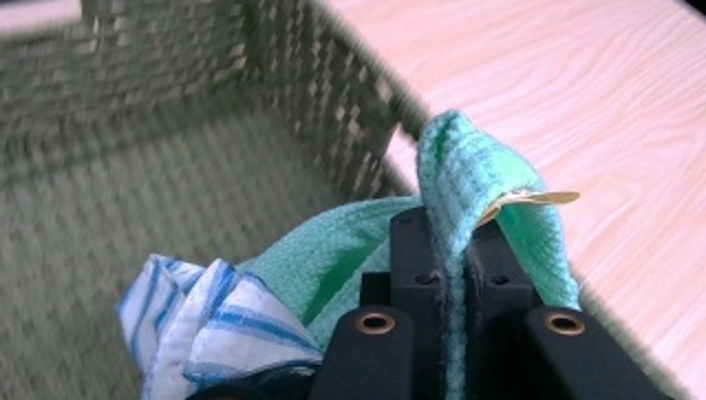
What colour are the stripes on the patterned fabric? The stripes are blue.
From where this photo was taken, how far away is the green cloth near (448,173)? In camera coordinates, the green cloth near (448,173) has a depth of 0.101 m.
What margin of depth does the spot at pixel (186,160) have over the spot at pixel (34,246)? The spot at pixel (186,160) is farther from the camera than the spot at pixel (34,246) by 0.044 m.
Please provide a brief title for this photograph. Robotic Gripper and Cloths at a Woven Basket
depth from camera for the basket near (95,93) Measured from the camera, the basket near (95,93) is 0.305 m away.
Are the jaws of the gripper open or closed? The jaws of the gripper are closed on a piece of fabric.
